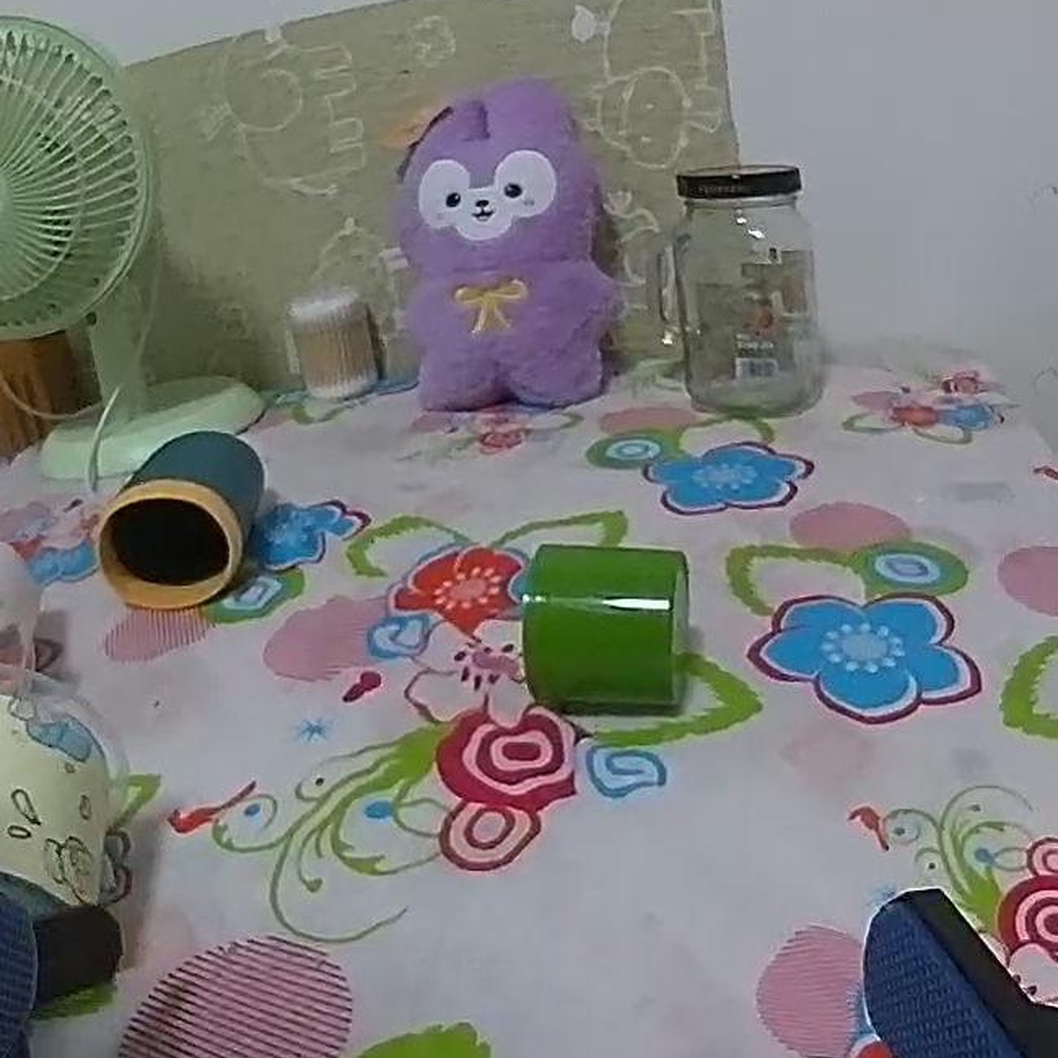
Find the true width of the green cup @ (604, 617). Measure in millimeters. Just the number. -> 49
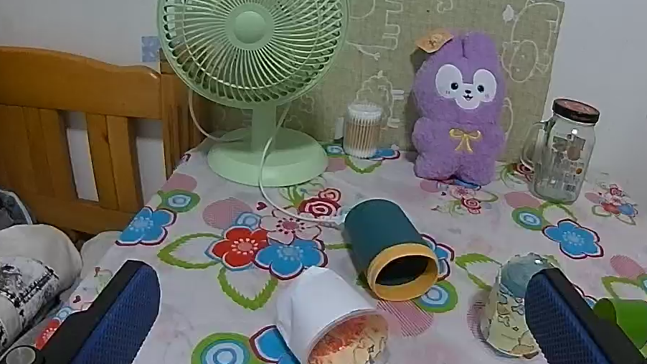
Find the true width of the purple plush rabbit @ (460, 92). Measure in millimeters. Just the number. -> 122
